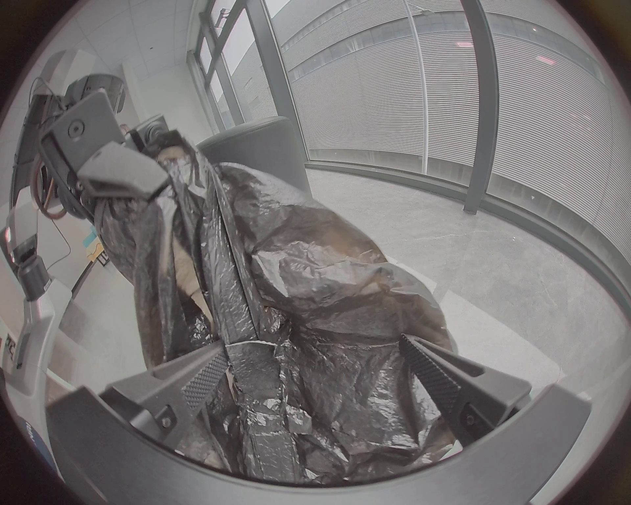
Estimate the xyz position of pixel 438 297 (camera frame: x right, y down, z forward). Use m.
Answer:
(0.305, 0.111, 0.359)

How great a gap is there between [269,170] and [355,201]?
536 millimetres

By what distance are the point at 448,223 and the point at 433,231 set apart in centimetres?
7.8

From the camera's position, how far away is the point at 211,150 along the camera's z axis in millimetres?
275

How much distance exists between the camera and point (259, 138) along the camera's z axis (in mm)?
300

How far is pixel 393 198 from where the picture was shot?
727 millimetres

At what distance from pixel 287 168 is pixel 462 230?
1.972ft

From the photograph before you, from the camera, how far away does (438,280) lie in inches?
15.25

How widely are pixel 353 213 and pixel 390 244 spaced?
0.244 m

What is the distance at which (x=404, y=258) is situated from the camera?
476 millimetres

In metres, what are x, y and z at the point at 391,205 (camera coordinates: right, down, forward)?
(0.333, -0.208, 0.694)

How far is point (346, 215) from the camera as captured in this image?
71.8 centimetres

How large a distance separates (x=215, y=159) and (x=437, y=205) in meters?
0.790

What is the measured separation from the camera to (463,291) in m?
0.340

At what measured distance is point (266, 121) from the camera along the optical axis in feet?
0.999

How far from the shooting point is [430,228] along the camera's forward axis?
52.9cm

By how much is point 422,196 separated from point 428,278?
1.555ft

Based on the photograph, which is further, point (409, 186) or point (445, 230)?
point (409, 186)

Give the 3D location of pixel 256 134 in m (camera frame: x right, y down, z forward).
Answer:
(-0.120, -0.239, 0.293)
